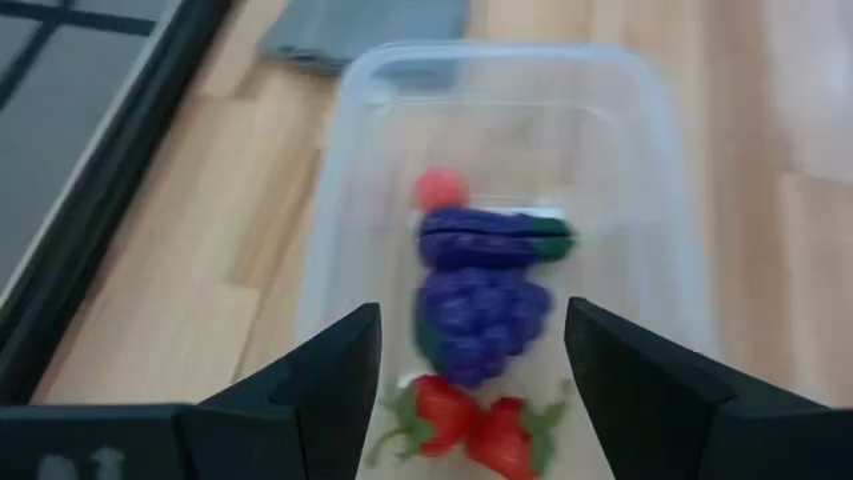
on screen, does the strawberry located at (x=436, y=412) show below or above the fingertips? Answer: below
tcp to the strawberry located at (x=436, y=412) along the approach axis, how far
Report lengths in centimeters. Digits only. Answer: 3.8
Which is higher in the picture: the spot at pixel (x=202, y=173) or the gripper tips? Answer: the spot at pixel (x=202, y=173)
